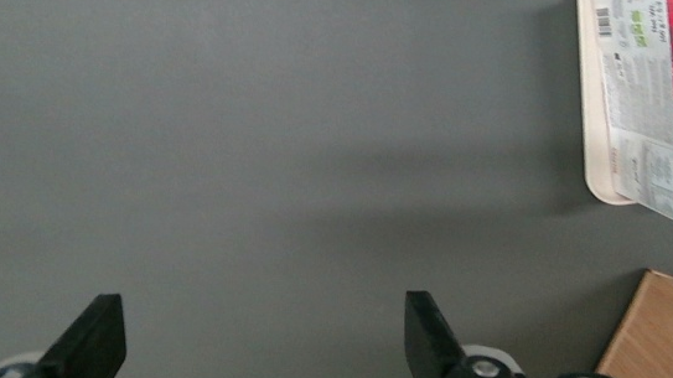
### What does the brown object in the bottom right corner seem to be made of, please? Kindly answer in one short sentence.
It seems to be made of wood.

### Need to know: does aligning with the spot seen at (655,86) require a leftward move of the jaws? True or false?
False.

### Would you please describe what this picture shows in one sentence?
The picture shows a mostly empty grey surface with two black gripper fingers at the bottom, a pale item with a printed package at the upper right, and part of a brown object at the lower right.

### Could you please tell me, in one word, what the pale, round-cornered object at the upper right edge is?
Tray

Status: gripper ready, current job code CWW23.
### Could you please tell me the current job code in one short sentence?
The current job code is CWW23.

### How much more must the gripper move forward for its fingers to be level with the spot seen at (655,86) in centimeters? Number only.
27.2

